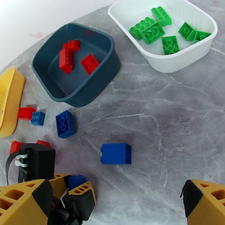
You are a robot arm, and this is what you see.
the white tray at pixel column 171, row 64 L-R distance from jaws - 8.8 centimetres to the right.
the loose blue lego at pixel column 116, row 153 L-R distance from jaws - 0.2 centimetres to the left.
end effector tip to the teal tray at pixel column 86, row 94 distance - 21.7 centimetres.
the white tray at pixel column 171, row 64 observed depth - 23.5 centimetres.
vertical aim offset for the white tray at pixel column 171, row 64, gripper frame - 4.7 centimetres up.
